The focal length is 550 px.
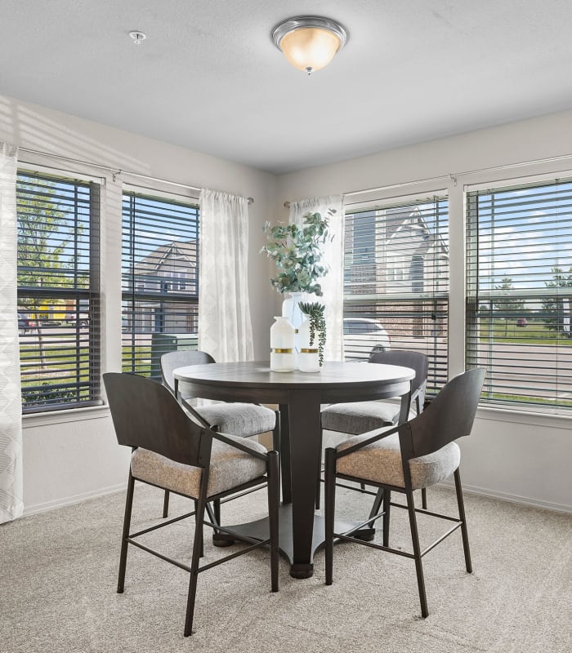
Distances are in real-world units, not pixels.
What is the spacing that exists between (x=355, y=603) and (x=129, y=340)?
7.95ft

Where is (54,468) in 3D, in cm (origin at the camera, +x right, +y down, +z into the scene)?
(-146, 90, 343)

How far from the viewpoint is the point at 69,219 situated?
3.54 m

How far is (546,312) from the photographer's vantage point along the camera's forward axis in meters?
3.48

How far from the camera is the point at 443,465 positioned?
7.51 feet

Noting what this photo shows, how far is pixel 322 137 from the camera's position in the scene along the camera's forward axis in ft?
12.8

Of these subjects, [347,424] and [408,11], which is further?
[347,424]

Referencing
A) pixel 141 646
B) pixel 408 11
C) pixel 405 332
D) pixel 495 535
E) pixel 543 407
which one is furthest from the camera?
pixel 405 332

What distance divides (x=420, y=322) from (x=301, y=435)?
201cm

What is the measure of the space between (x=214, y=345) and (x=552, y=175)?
2629 millimetres

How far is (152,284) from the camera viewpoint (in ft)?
13.3

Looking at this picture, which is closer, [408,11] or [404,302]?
[408,11]

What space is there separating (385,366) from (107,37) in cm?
217

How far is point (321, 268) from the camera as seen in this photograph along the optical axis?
4.15 meters

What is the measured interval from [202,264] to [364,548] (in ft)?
7.94

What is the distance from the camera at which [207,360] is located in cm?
362

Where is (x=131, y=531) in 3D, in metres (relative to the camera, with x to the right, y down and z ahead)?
(-0.83, 1.11, 2.94)

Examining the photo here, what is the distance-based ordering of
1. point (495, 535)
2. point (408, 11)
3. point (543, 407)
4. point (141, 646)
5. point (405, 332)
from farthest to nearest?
point (405, 332), point (543, 407), point (495, 535), point (408, 11), point (141, 646)

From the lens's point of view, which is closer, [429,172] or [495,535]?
[495,535]

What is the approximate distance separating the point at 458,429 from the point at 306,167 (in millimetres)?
3009

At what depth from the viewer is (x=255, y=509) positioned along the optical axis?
329cm

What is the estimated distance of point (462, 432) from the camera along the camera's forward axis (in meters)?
2.38

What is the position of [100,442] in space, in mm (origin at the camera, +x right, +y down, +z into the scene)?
(-1247, 785, 3674)
